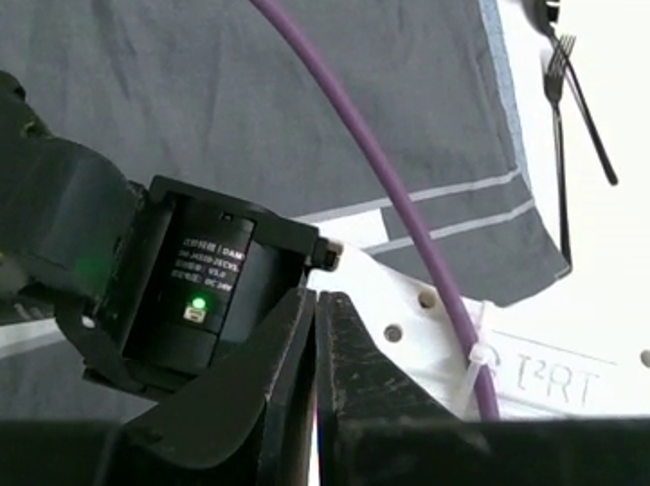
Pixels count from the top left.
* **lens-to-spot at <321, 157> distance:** 0.488 m
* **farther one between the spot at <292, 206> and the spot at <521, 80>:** The spot at <521, 80>
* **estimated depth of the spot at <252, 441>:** 0.074 m
